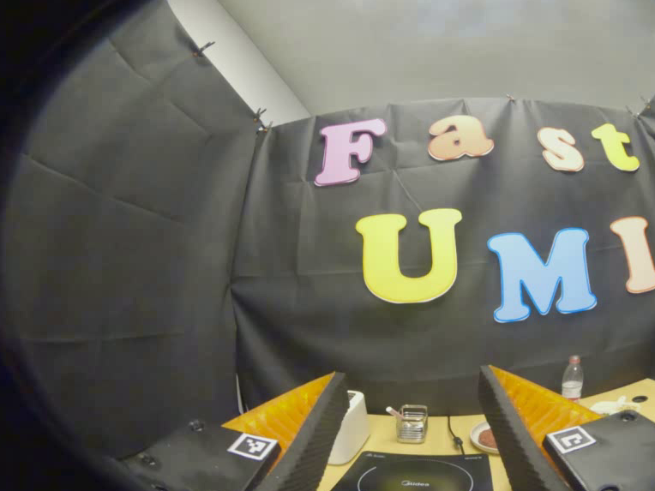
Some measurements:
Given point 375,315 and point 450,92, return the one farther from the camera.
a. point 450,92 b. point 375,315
a. point 450,92

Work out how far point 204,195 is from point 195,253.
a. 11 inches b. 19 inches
a. 11 inches

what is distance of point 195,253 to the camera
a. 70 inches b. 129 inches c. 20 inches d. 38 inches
d. 38 inches

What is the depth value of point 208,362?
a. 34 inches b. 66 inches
a. 34 inches

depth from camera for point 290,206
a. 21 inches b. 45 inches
b. 45 inches

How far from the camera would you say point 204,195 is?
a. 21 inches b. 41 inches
b. 41 inches

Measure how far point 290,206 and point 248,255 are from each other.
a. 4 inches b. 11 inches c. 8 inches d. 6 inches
b. 11 inches

